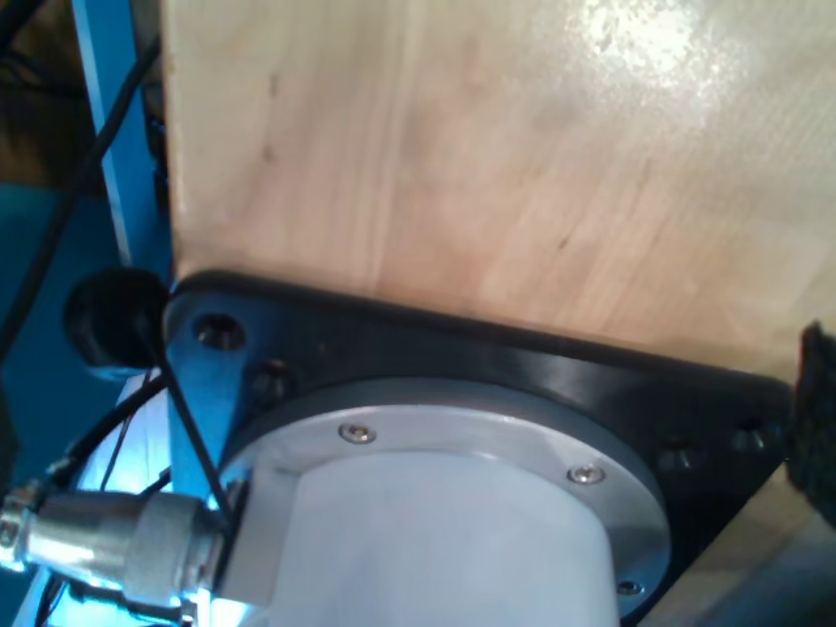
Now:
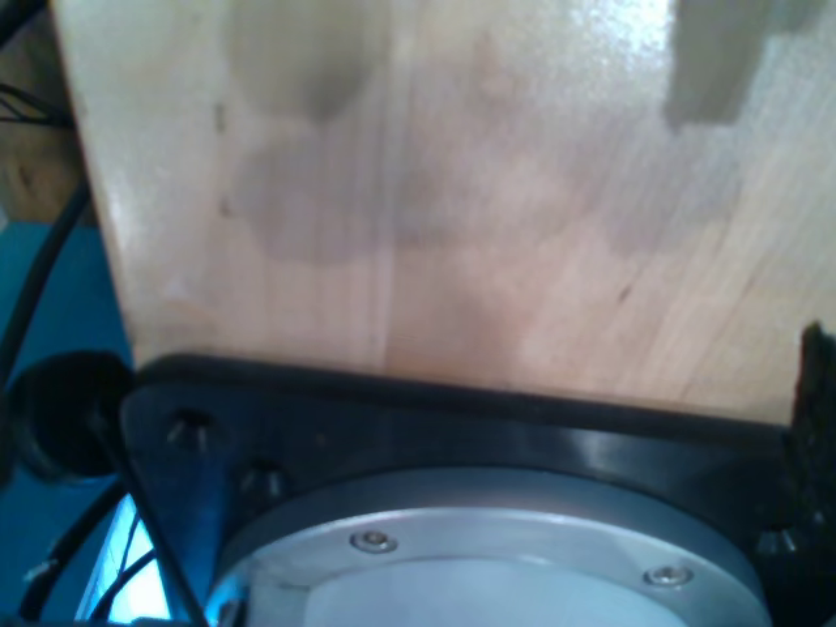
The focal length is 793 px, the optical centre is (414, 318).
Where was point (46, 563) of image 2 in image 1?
[66, 459]
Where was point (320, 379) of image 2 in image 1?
[325, 298]
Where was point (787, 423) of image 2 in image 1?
[684, 358]
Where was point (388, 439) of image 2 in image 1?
[375, 351]
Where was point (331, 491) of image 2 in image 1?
[325, 393]
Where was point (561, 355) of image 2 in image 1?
[513, 291]
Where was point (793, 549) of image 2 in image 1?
[687, 466]
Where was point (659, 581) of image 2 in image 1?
[578, 480]
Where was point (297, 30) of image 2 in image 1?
[337, 25]
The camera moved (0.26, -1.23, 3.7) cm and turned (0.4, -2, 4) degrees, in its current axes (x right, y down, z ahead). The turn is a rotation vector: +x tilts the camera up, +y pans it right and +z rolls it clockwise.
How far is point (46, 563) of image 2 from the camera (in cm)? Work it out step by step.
Same point in image 1: (66, 459)
Lens distortion: small
With the camera's turn undone = (66, 459) rotated by (-0.4, 2, -4) degrees = (109, 485)
Parallax in y = 485 - 563 = -78 px
Pixels from centre = 485 - 318 = 167 px
Depth = (focal length × move down - pixels from centre × move ahead) / parallax = (793 × (-1.23) - 167 × 3.7) / (-78) = (-975.39 - 617.9) / (-78) = -1593.29 / (-78) = 20.4 cm
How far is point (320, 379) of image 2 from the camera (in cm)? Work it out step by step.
Same point in image 1: (325, 298)
Lens distortion: small
With the camera's turn undone = (325, 298) rotated by (-0.4, 2, -4) degrees = (352, 309)
Parallax in y = 309 - 379 = -70 px
Pixels from centre = 309 - 318 = -9 px
Depth = (focal length × move down - pixels from centre × move ahead) / parallax = (793 × (-1.23) - (-9) × 3.7) / (-70) = (-975.39 - (-33.3)) / (-70) = -942.09 / (-70) = 13.5 cm
